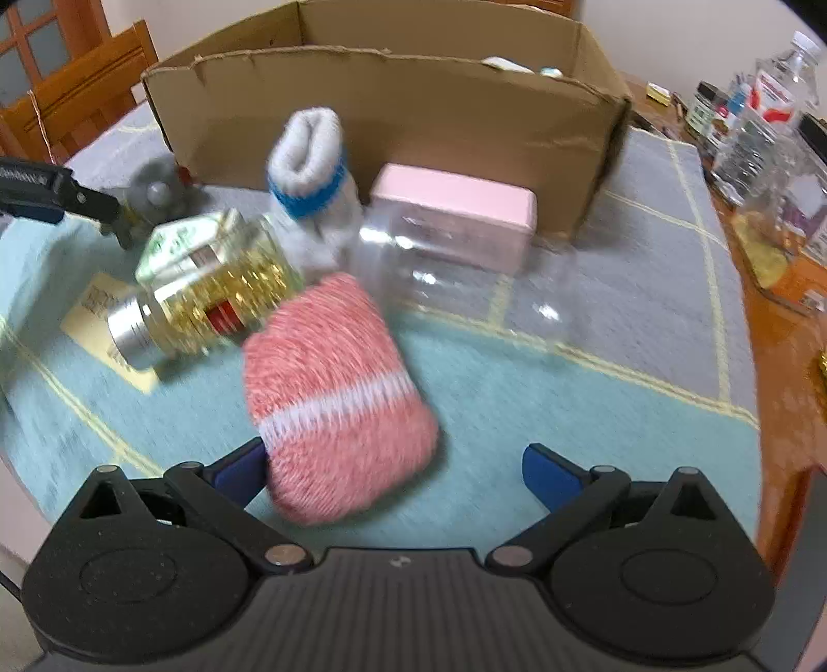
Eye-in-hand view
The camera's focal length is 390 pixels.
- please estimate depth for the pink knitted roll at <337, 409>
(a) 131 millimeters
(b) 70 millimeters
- (a)
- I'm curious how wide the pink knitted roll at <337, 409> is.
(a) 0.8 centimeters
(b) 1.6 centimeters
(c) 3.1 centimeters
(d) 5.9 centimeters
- (d)
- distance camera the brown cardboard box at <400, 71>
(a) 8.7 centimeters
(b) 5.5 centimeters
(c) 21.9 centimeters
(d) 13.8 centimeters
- (d)
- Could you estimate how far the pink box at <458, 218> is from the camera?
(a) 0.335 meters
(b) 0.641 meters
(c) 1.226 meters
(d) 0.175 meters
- (d)
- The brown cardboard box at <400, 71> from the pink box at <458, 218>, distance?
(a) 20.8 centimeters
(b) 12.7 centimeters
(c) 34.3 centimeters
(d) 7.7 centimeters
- (d)
